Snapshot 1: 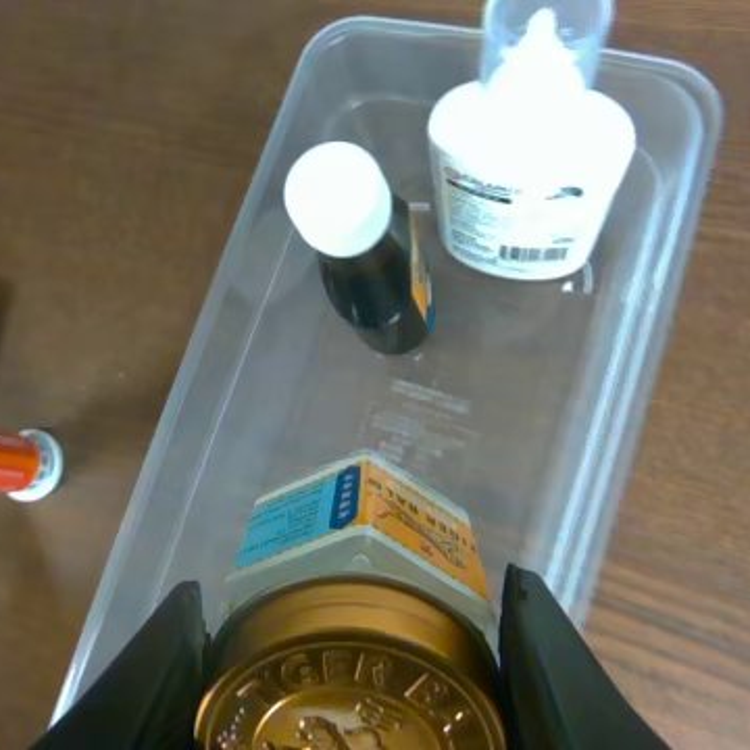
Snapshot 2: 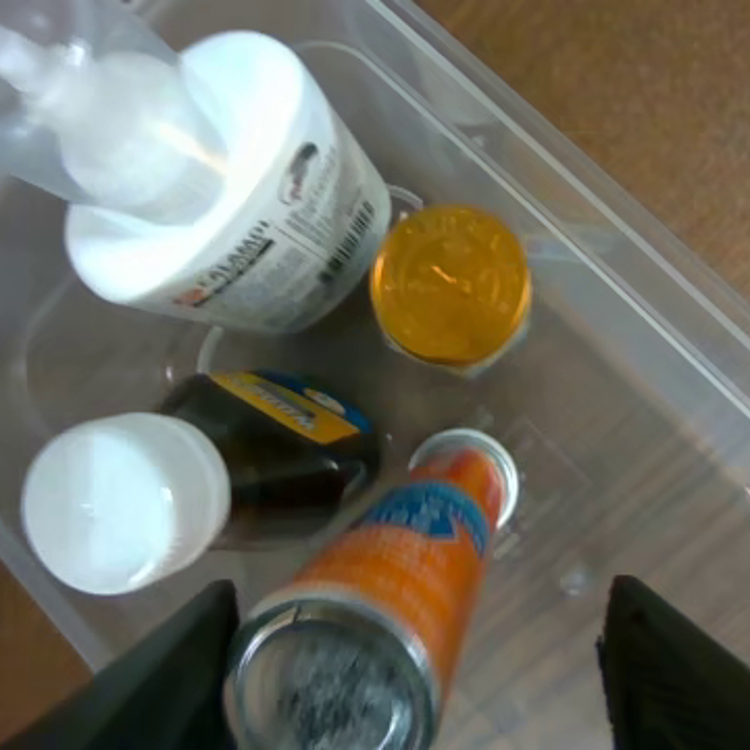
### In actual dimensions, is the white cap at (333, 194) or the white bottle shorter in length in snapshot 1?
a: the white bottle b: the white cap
b

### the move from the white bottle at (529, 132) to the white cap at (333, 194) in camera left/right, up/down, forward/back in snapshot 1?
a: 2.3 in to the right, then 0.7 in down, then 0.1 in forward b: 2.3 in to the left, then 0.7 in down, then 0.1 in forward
b

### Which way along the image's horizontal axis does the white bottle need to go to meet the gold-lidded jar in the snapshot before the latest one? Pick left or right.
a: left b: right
a

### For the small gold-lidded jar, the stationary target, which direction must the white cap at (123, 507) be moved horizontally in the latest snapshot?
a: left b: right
b

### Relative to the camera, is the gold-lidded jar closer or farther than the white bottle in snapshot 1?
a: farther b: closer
b

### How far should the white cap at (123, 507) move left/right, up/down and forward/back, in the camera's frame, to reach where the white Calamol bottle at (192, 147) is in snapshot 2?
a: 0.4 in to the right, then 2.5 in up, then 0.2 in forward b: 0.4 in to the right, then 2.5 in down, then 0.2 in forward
a

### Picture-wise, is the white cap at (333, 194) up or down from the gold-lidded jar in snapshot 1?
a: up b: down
a

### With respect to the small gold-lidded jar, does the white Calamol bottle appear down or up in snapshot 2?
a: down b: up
b

